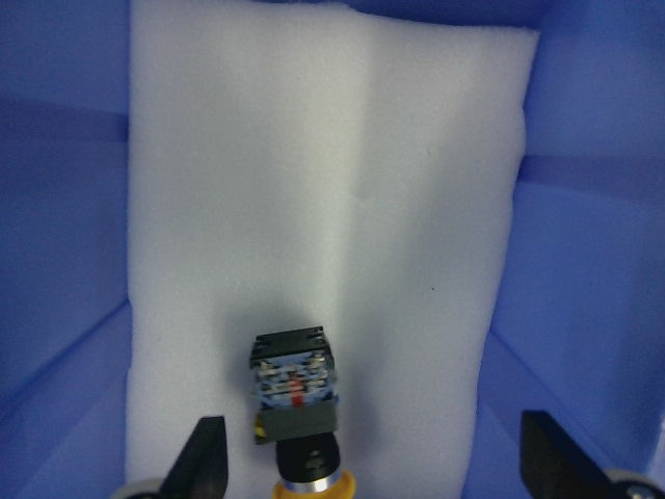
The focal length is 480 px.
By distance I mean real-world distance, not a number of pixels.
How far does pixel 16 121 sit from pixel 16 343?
0.071 metres

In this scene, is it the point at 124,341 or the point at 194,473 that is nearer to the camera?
the point at 194,473

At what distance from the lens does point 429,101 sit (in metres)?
0.230

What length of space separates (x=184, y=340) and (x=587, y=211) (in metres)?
0.196

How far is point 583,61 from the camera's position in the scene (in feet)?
0.641

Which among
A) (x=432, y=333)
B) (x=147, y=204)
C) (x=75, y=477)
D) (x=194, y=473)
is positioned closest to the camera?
(x=194, y=473)

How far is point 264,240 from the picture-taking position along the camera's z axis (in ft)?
0.790

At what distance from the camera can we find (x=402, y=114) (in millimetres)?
230

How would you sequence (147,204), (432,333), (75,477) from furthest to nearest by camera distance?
(432,333) → (147,204) → (75,477)

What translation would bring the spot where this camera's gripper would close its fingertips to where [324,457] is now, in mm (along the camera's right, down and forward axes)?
(-16, 41, 68)

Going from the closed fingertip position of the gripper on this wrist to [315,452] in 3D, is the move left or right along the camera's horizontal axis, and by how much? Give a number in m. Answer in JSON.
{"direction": "left", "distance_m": 0.021}

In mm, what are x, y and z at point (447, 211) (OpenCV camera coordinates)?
(56, -19, 241)

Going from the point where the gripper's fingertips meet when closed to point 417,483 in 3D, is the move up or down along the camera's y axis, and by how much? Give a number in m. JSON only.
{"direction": "down", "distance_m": 0.074}

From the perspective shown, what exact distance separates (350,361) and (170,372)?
94mm

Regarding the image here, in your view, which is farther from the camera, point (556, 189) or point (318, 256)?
point (318, 256)

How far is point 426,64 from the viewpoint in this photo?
226 millimetres

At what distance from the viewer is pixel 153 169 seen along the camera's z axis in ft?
0.756

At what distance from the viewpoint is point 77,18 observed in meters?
0.176

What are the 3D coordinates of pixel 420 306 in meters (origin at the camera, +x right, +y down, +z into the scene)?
(0.044, 0.029, 0.251)

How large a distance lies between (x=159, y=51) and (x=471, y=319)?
20.0 cm

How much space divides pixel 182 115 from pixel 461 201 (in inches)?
5.53

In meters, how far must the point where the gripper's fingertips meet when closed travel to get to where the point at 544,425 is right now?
0.054

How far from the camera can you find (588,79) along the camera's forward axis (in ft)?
0.630

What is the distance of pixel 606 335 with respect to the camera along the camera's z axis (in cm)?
17.3

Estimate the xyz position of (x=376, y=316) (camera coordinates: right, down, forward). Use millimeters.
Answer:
(22, 35, 251)

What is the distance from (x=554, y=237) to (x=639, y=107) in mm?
61

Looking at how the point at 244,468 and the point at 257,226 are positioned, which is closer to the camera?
the point at 257,226
